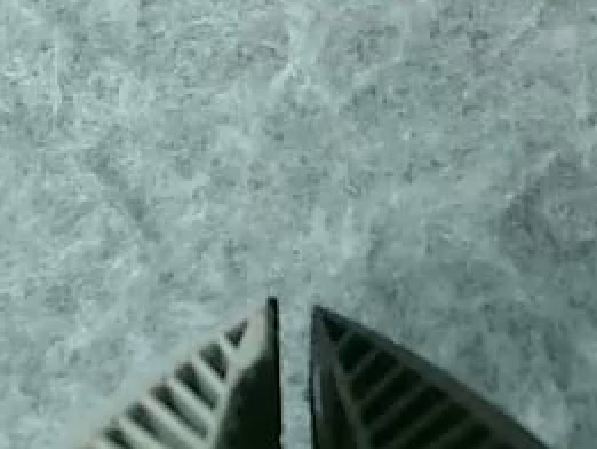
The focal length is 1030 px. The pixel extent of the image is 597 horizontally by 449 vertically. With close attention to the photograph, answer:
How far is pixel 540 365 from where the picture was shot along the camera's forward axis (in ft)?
0.517

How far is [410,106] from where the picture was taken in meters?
0.175

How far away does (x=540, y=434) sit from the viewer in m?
0.152

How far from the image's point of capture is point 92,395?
6.74 inches

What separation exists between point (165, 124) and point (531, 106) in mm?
64

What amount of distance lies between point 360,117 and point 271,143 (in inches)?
0.63

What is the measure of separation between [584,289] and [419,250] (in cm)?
2.7

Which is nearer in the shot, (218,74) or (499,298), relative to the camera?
(499,298)

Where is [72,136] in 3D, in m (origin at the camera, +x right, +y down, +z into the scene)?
(-0.040, -0.016, 0.187)

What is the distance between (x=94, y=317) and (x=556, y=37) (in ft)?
0.299

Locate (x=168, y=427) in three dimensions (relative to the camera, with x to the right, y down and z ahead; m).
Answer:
(-0.013, 0.020, 0.103)

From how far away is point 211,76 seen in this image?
0.606 feet

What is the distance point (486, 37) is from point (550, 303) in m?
0.048

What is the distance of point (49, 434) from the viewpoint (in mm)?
170

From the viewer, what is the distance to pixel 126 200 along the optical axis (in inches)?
7.12

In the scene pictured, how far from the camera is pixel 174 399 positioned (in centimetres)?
10.9

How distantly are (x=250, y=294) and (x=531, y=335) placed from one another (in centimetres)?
4.6

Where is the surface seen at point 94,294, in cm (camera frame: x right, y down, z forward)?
(-3.4, 1.1, 17.7)

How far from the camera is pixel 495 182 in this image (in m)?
0.168
